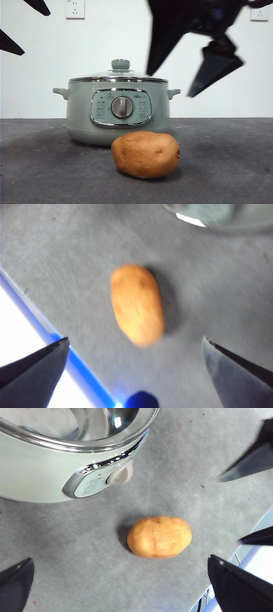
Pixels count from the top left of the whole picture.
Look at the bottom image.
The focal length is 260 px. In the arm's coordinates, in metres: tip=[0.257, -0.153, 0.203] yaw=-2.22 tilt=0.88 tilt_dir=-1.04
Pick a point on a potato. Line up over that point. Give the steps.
Potato: pixel (160, 537)
Going straight down, the gripper lands at: (48, 603)
Error right in the picture ~ 0.132 m
Error up in the picture ~ 0.085 m
Picture right, in the arm's axes = (cos(yaw), sin(yaw)) = (cos(-2.22), sin(-2.22)) = (-0.605, -0.797)
Picture up, in the arm's axes = (-sin(yaw), cos(yaw)) = (0.797, -0.605)
Move = error right * picture right + error up * picture up = 0.132 * (-0.605, -0.797) + 0.085 * (0.797, -0.605) = (-0.012, -0.157) m
New position = tip + move = (0.257, -0.153) + (-0.012, -0.157) = (0.245, -0.310) m
Length of the move = sqrt((-0.012)**2 + (-0.157)**2) = 0.157 m
Lined up before moving (within 0.02 m)? 0.157 >= 0.02, so no
